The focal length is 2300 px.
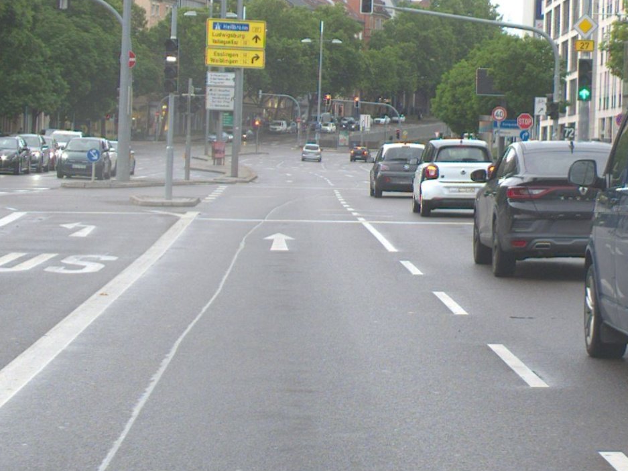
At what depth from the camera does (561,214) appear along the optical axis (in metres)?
25.1

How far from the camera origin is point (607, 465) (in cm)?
1131

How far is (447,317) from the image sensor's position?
20848 millimetres

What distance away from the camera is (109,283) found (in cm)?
2515

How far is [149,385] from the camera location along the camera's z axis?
14.6 metres

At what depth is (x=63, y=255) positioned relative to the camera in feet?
101

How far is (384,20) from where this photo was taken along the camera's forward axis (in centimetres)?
7678

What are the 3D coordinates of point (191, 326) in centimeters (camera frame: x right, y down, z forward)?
(-104, 77, 1954)

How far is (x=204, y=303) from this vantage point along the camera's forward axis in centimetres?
2215

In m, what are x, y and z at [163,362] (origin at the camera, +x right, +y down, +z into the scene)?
(-1.06, 0.90, 16.26)

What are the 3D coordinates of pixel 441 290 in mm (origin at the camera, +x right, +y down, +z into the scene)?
(1377, 591, 24892)

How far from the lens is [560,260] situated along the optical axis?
2576cm
